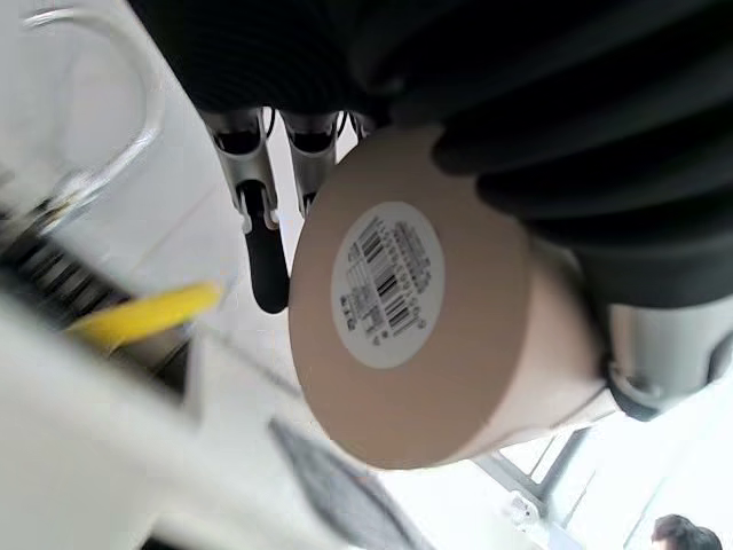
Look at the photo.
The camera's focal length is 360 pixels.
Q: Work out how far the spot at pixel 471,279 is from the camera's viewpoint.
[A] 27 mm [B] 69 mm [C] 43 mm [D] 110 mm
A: [B] 69 mm
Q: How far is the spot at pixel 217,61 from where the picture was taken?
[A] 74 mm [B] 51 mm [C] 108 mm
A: [A] 74 mm
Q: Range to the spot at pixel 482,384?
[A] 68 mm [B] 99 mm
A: [A] 68 mm
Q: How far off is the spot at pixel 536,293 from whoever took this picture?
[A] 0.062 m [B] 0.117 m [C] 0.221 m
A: [A] 0.062 m
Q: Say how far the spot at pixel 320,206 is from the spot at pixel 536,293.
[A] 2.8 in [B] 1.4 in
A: [A] 2.8 in
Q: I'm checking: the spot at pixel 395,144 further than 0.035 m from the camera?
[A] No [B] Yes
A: [B] Yes
